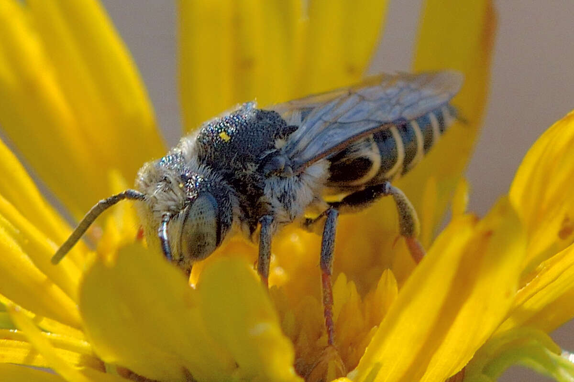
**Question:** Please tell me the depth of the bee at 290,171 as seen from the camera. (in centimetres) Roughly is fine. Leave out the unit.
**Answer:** 3

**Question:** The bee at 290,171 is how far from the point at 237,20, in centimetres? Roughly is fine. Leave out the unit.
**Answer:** 1

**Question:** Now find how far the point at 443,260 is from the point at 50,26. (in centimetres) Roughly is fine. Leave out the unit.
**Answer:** 2

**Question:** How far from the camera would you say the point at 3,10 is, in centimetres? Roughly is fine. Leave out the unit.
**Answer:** 4

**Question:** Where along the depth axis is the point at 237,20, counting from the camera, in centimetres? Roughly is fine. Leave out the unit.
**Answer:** 4

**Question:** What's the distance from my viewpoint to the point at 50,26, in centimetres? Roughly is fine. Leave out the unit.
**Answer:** 4

